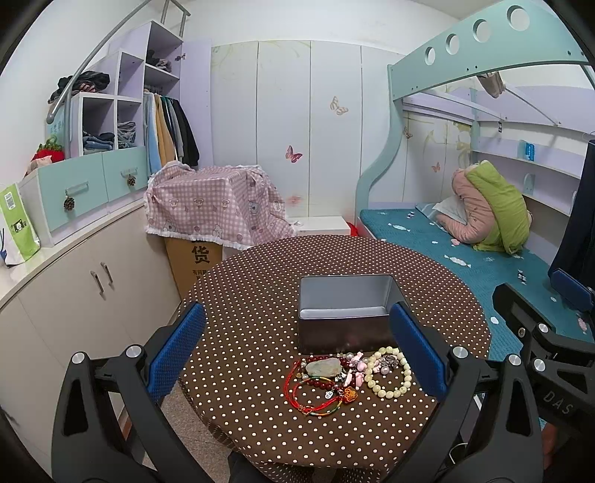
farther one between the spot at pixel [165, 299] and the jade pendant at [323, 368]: The spot at pixel [165, 299].
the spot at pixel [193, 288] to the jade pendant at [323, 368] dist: 30.2 cm.
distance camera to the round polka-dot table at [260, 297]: 40.0 cm.
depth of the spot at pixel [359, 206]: 175.9 cm.
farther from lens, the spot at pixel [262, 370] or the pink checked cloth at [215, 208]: The pink checked cloth at [215, 208].
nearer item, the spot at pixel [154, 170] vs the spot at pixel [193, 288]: The spot at pixel [193, 288].
